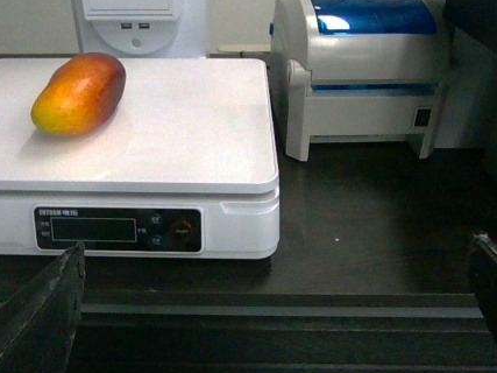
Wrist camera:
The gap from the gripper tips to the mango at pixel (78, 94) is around 0.332 m.
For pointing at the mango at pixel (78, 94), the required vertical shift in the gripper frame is down.
